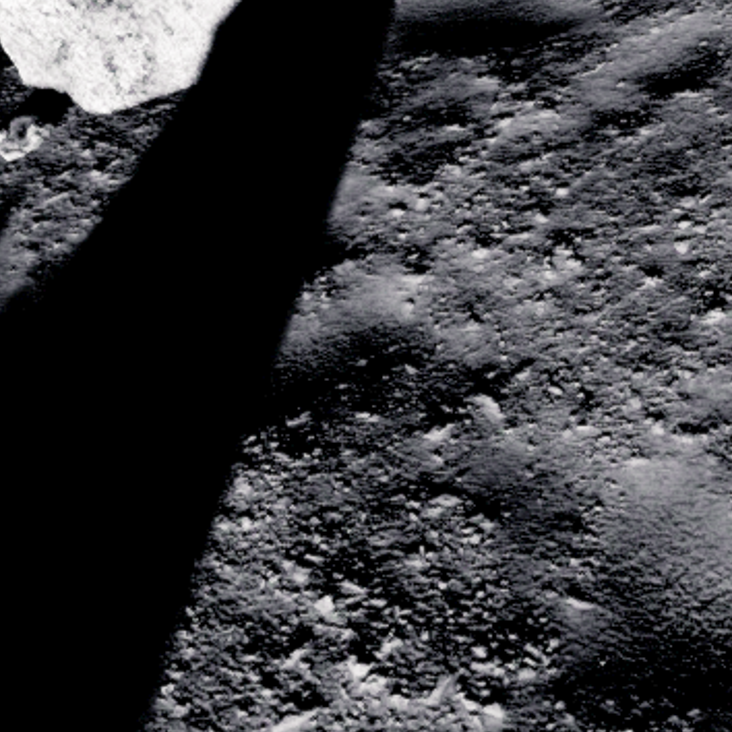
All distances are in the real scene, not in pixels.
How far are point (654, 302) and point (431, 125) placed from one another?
1977 mm

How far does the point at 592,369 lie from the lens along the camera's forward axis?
2879mm

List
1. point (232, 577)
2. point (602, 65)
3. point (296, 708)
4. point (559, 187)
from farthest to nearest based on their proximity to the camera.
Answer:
point (602, 65) > point (559, 187) > point (232, 577) > point (296, 708)

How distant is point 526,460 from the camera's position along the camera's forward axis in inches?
110

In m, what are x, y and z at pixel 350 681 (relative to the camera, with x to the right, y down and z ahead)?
(-0.05, 1.24, 2.59)

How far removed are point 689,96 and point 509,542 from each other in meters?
2.61

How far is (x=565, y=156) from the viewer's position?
359 cm

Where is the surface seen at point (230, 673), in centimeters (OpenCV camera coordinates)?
(-54, 127, 279)

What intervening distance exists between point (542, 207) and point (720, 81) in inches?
46.9

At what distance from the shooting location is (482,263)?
346cm

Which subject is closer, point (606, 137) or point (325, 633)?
point (325, 633)

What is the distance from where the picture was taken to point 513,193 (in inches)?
142

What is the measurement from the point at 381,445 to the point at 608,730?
1.52 m

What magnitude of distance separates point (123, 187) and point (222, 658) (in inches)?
137

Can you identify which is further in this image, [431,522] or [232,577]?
[232,577]

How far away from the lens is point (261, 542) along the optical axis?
3.05m

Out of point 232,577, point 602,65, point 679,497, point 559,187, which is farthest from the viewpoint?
point 602,65

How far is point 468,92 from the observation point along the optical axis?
4203 mm

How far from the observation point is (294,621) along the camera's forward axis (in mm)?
2804

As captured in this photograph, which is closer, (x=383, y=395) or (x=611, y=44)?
(x=383, y=395)

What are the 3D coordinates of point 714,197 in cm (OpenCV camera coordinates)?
(171, -83, 305)

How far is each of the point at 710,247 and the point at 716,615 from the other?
1679 millimetres

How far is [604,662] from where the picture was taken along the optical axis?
2269 millimetres
